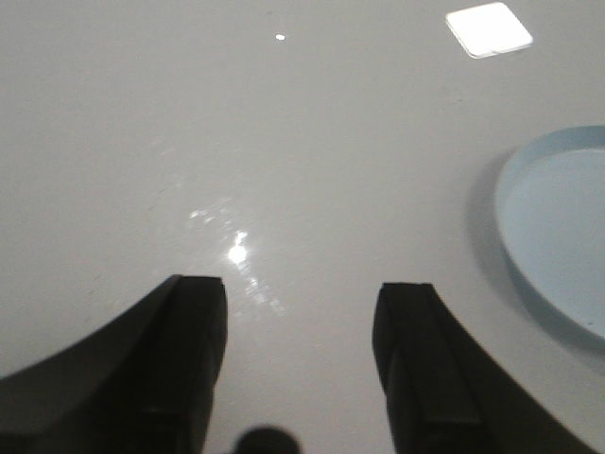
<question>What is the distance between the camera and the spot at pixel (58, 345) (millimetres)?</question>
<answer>320 mm</answer>
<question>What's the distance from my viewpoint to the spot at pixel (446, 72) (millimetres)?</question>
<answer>444 mm</answer>
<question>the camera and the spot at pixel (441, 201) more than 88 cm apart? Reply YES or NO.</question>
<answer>NO</answer>
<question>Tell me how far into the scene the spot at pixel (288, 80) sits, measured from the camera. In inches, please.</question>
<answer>17.9 in</answer>
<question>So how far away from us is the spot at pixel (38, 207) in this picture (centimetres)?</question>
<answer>38.8 cm</answer>
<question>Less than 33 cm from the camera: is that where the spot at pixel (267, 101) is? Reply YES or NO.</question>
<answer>NO</answer>
